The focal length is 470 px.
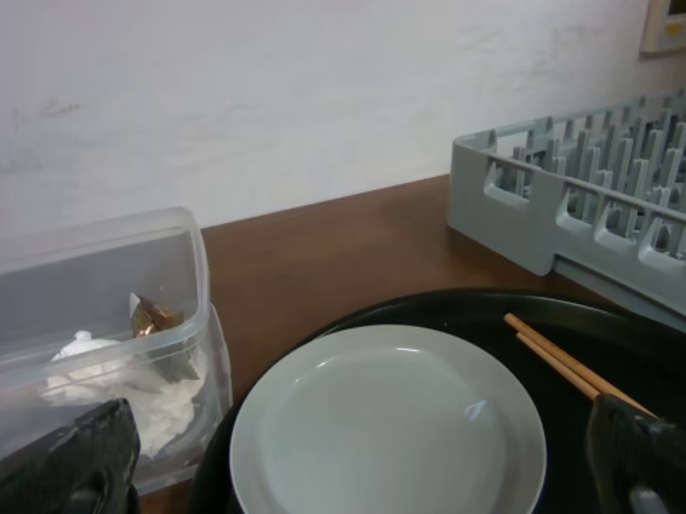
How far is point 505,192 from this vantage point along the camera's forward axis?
0.471 meters

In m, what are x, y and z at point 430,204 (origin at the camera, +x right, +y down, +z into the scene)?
(0.120, -0.071, 0.625)

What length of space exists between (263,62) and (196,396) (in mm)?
418

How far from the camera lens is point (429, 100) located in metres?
0.659

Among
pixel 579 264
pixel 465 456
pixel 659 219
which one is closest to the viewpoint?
pixel 465 456

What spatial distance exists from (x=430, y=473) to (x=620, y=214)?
26.5cm

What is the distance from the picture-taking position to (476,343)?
0.365m

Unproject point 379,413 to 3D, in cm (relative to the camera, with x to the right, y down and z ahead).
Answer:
(2.5, 10.6, 31.3)

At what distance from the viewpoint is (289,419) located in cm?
31.3

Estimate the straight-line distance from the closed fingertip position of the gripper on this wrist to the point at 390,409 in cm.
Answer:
23.3

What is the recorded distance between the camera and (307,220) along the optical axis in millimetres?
611

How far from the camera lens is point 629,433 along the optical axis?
3.08 inches

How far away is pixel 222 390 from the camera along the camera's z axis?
0.334 metres

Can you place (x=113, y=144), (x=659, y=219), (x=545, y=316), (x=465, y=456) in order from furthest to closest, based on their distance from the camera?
(x=113, y=144), (x=545, y=316), (x=659, y=219), (x=465, y=456)

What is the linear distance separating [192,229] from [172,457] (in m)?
0.165

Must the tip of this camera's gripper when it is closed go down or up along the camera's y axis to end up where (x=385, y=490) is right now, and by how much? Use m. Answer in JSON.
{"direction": "down", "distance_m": 0.100}

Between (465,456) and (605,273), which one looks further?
(605,273)

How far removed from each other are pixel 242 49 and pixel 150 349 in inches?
16.65

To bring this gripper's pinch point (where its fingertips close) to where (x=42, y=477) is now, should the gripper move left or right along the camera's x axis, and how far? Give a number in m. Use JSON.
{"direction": "left", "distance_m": 0.048}

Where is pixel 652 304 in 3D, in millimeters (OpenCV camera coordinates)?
(244, 38, 351)

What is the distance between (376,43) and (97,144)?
1.179ft

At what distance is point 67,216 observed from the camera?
0.554 m

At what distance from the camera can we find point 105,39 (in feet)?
1.632

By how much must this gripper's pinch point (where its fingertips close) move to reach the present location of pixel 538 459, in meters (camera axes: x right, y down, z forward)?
(0.106, 0.079, 0.158)

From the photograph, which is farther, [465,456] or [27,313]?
[27,313]

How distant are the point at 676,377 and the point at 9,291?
1.681 feet

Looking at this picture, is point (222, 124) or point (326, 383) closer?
point (326, 383)
